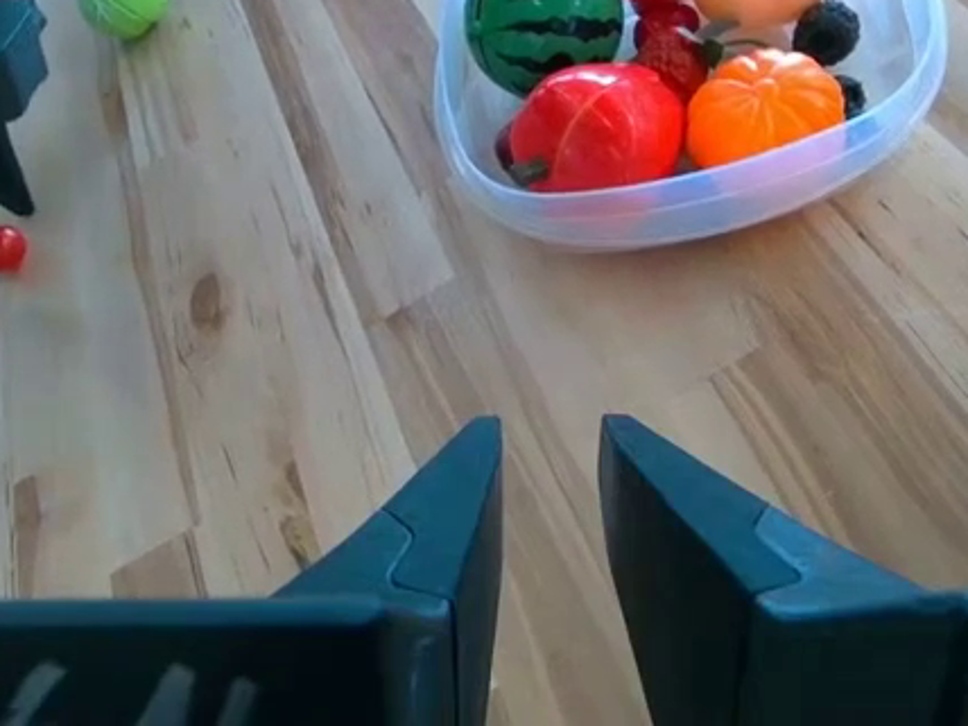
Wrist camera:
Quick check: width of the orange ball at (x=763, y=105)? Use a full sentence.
Side to side, the width of the orange ball at (x=763, y=105) is about 5.2cm.
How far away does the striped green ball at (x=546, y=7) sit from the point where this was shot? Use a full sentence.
Looking through the camera, the striped green ball at (x=546, y=7) is about 28.5cm away.
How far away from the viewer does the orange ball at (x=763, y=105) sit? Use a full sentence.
Looking through the camera, the orange ball at (x=763, y=105) is about 25.5cm away.
